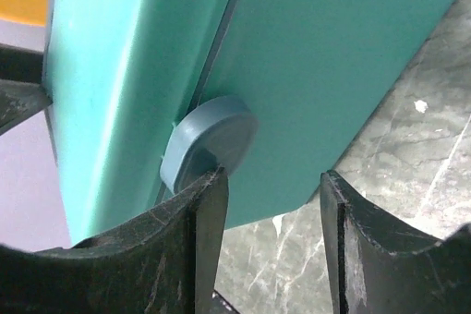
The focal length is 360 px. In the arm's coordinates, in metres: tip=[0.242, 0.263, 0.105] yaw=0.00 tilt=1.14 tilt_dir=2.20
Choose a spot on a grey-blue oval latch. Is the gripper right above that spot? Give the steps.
Grey-blue oval latch: pixel (213, 137)
Where the gripper would land: (410, 157)
Error right in the image ~ -0.004 m
Error up in the image ~ 0.015 m
Image right, in the arm's axes = (cos(yaw), sin(yaw)) = (cos(0.00), sin(0.00)) = (1.000, 0.000)
Image up, in the arm's axes = (-sin(yaw), cos(yaw)) = (0.000, 1.000)
Move = error right * image right + error up * image up = -0.004 * (1.000, 0.000) + 0.015 * (0.000, 1.000) = (-0.004, 0.015) m
New position = tip + move = (0.242, 0.263) + (-0.004, 0.015) = (0.238, 0.278) m
Distance to move = sqrt((-0.004)**2 + 0.015**2) = 0.016 m
Lined up (within 0.02 m)? 0.016 < 0.02, so yes
